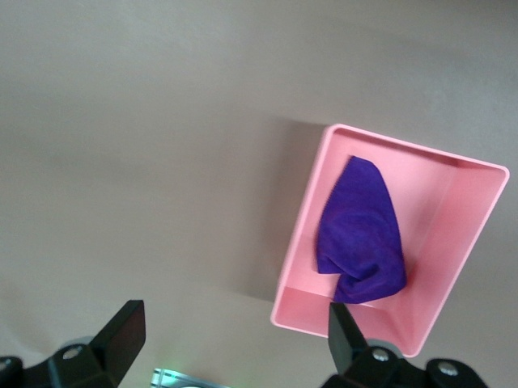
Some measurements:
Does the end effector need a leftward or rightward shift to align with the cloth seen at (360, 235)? Right.
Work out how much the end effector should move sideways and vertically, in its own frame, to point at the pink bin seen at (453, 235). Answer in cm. Right 30.5 cm / down 3.7 cm.
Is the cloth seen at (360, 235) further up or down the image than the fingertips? Up.
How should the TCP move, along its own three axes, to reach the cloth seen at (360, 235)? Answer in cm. Right 17.6 cm / down 4.6 cm / forward 34.1 cm.
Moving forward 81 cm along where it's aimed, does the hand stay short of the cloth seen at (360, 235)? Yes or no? No.
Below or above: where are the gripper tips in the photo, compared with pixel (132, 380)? Above.
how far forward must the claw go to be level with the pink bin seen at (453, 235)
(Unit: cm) 30.1 cm.
